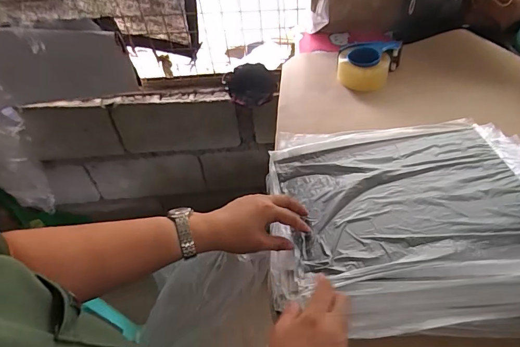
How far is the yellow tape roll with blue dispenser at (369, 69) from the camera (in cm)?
89.5
